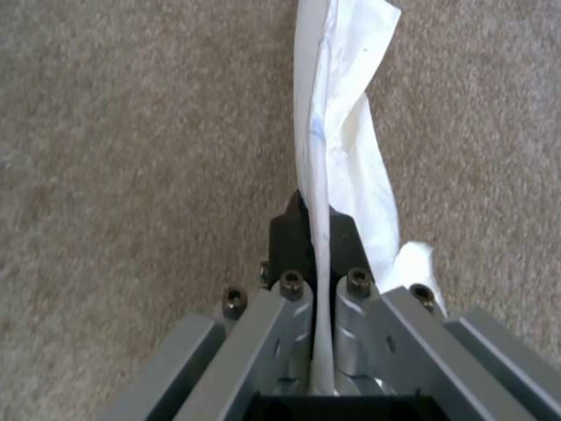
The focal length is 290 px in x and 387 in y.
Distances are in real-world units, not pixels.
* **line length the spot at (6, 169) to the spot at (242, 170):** 123 millimetres
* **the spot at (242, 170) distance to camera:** 161 millimetres
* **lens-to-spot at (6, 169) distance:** 148 millimetres
